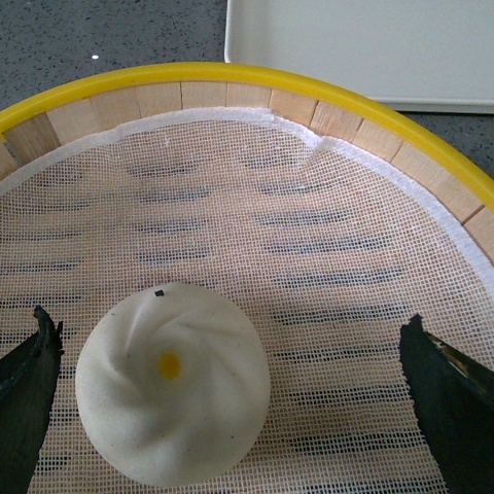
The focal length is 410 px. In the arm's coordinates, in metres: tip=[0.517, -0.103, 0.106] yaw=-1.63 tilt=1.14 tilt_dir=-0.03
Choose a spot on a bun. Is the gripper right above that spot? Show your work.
Bun: at (227, 322)
Going straight down, the gripper lands at: (223, 351)
Offset right in the image ≈ 0.002 m
Offset up in the image ≈ 0.010 m
Image right, in the arm's axes = (cos(yaw), sin(yaw)) = (cos(-1.63), sin(-1.63)) = (-0.059, -0.998)
Image up, in the arm's axes = (-sin(yaw), cos(yaw)) = (0.998, -0.059)
Move = offset right × image right + offset up × image up = 0.002 × (-0.059, -0.998) + 0.010 × (0.998, -0.059) = (0.010, -0.003) m
Goal = tip + move = (0.517, -0.103) + (0.010, -0.003) = (0.527, -0.106) m
Length of the move = √(0.010² + (-0.003)²) = 0.010 m
Lined up (within 0.02 m)? 0.010 < 0.02, so yes
